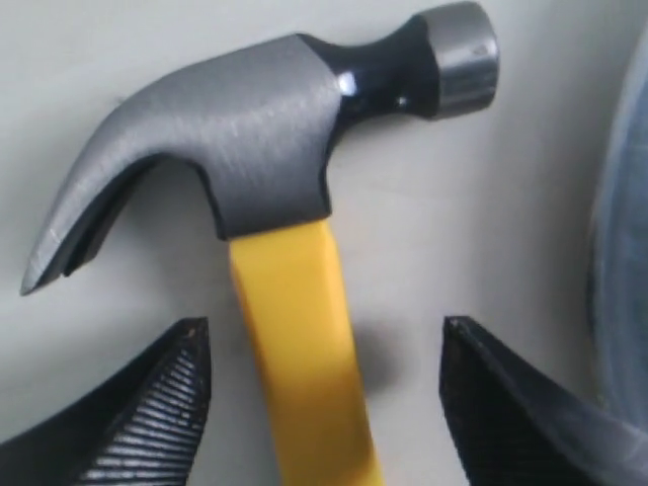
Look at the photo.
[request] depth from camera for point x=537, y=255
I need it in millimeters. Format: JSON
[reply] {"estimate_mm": 129}
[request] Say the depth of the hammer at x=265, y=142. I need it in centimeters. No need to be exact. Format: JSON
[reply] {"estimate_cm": 10}
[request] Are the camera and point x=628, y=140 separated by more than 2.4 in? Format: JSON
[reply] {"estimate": true}
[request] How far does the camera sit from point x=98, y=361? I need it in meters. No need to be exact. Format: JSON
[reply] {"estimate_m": 0.14}
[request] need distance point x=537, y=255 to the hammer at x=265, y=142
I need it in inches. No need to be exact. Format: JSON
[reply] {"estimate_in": 3}
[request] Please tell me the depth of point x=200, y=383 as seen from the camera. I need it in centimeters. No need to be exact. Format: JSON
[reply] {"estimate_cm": 11}
